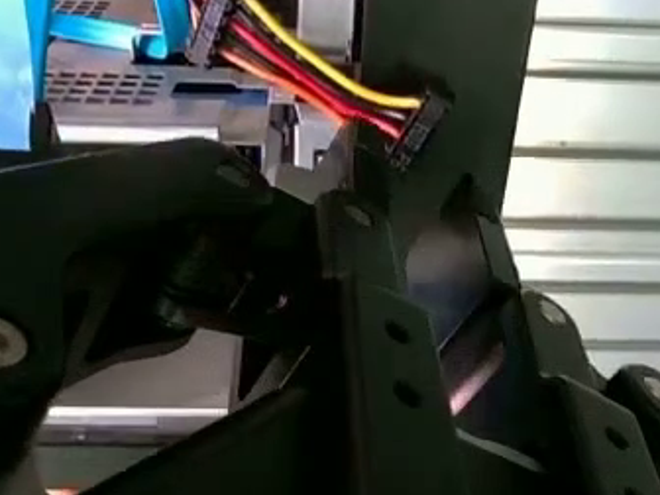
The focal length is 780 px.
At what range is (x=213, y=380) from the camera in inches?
9.58

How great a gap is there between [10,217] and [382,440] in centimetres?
4.7

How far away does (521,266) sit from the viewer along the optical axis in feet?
1.337

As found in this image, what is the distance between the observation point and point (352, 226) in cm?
12.3

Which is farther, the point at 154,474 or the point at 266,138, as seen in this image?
the point at 266,138

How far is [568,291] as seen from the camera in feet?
1.367

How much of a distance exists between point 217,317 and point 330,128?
76mm

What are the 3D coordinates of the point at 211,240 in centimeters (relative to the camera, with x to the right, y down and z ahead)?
(-1.6, -0.1, 10.8)

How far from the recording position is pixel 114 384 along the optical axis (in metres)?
0.238

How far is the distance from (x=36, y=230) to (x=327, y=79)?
0.088 meters

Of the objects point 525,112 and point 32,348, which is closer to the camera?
point 32,348

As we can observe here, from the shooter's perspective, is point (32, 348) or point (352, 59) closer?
point (32, 348)

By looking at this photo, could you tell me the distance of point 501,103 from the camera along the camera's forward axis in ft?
0.554

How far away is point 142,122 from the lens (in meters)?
0.201

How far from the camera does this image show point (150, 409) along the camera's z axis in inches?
8.79

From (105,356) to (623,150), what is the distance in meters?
0.326

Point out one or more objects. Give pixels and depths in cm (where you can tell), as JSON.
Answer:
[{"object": "black power connector", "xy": [415, 126], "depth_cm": 15.5}, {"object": "light-blue flat cable", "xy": [14, 14]}]

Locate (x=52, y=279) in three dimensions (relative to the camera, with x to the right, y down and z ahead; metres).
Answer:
(-0.028, 0.003, 0.080)
